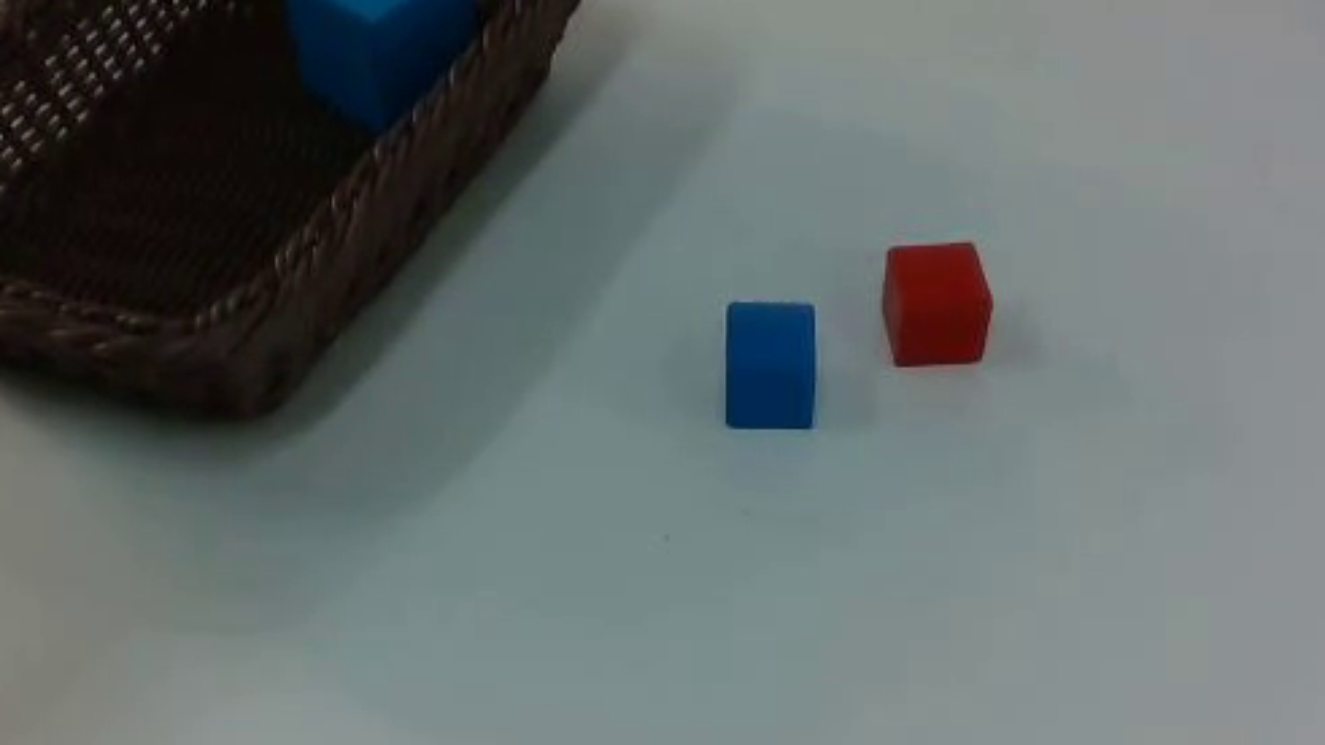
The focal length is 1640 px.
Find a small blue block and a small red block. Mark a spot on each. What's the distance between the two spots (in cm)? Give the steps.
Small blue block: pixel (773, 336), depth ≈ 52.5 cm
Small red block: pixel (935, 282), depth ≈ 53.8 cm
Offset in the image plane ≈ 5.8 cm
Depth offset = 53.8 - 52.5 = 1.3 cm
Total distance = √(offset in the image plane² + depth offset²) = √(5.8² + 1.3²) = 5.9 cm
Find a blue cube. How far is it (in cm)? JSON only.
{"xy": [384, 4], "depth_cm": 59.1}
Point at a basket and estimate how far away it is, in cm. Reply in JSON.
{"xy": [106, 192], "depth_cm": 62.1}
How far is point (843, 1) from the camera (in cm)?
69.9
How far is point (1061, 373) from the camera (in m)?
0.546
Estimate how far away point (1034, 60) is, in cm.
66.3
